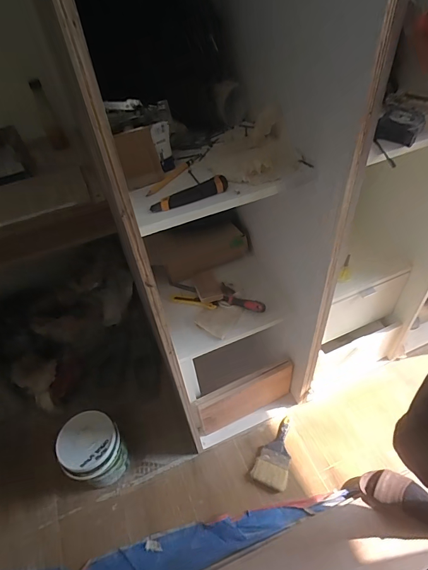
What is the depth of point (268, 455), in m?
1.178
